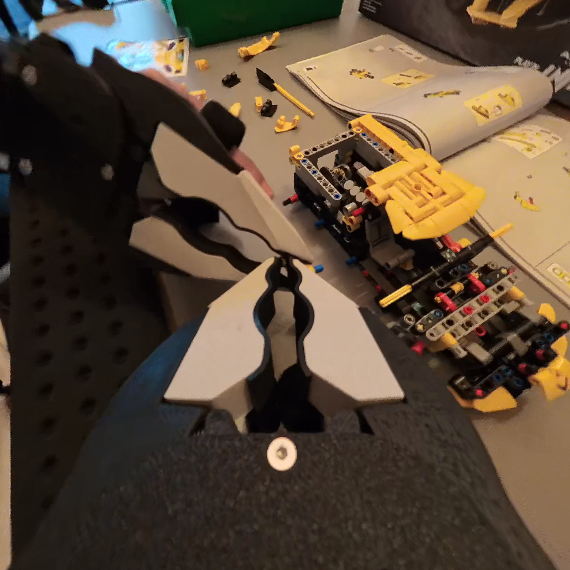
I'd like the distance from the camera to the surface at [69, 209]. (Unit: meters) A rough figure will do.
0.13 m
Estimate how far the surface at [47, 131] lies from the surface at [69, 209] in the physical scene. (Unit: meters) A rough figure will do.
0.04 m
Identify the one closer to the camera: the surface at [116, 64] or the surface at [480, 402].
the surface at [116, 64]
Checking: how far is the surface at [47, 131] from my camera right now? (Unit: meters) A rough figure will do.
0.11 m
Along the camera's depth axis, how much farther is the surface at [429, 288] than the surface at [0, 87]? (Unit: meters) A rough figure will do.
0.08 m
